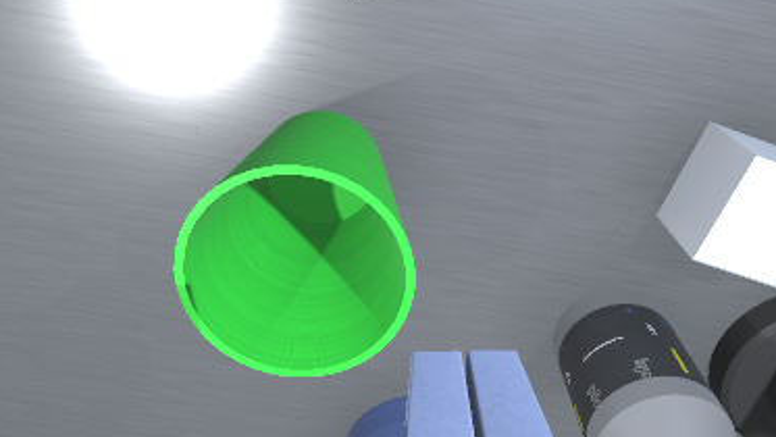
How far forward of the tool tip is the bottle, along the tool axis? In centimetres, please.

14.6

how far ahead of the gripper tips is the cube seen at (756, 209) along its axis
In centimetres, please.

18.8

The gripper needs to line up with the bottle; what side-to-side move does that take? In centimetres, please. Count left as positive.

-9.5

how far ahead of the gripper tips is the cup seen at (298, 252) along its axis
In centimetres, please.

20.6

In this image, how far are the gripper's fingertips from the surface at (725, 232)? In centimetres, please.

23.8

